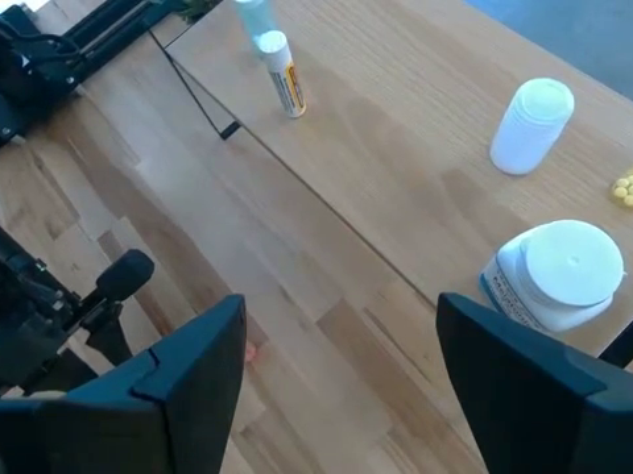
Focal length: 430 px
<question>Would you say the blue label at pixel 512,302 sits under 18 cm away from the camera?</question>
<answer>No.</answer>
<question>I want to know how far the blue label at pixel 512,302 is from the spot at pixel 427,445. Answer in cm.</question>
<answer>22.2 cm.</answer>
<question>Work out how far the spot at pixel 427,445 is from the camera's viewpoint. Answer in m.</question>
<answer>0.382 m.</answer>
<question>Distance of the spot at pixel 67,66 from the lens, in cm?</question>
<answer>56.4 cm.</answer>
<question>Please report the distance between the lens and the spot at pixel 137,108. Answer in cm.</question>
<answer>55.2 cm.</answer>
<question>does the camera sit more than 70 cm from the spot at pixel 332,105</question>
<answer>No.</answer>
